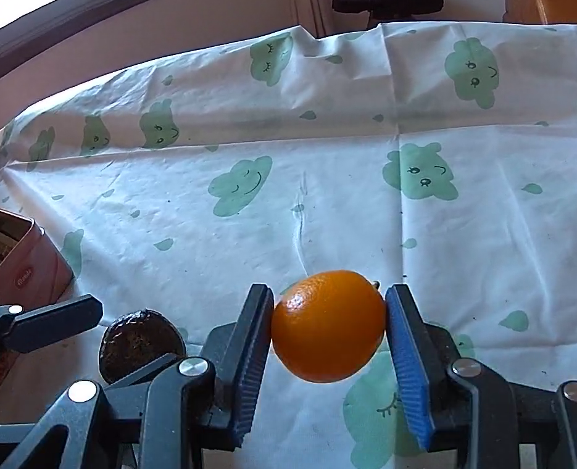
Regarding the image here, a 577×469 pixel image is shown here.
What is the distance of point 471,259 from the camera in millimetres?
173

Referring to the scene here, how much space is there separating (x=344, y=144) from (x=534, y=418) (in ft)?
0.791

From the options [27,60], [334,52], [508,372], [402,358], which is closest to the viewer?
[402,358]

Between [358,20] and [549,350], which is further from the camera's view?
[358,20]

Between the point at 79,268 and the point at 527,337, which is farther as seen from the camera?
the point at 79,268

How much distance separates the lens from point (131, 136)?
350 millimetres

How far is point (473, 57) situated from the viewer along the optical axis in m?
0.253

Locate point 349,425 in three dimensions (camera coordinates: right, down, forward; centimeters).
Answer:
(2.2, 7.4, 13.2)

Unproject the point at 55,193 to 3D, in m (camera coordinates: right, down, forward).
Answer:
(-0.231, -0.034, 0.322)

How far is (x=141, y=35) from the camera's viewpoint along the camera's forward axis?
1293mm

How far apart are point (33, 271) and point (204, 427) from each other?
0.200 m

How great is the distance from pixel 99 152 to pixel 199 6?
149.6 centimetres

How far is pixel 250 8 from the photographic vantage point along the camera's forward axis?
176.1 cm

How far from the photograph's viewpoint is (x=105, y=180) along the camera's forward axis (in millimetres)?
319

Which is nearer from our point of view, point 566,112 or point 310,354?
point 310,354

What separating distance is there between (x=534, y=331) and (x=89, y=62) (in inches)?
58.05

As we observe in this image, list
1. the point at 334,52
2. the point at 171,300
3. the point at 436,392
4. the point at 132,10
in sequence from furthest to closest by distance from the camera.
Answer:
the point at 132,10 > the point at 334,52 > the point at 171,300 > the point at 436,392

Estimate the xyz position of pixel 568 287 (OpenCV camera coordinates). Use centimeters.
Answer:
(13.3, 3.0, 14.5)

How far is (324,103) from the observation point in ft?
0.939

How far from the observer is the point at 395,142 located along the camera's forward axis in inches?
10.27

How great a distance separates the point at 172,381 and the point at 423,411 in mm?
53

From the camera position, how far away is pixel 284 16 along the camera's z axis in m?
1.990

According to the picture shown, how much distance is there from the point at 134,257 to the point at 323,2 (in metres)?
2.288
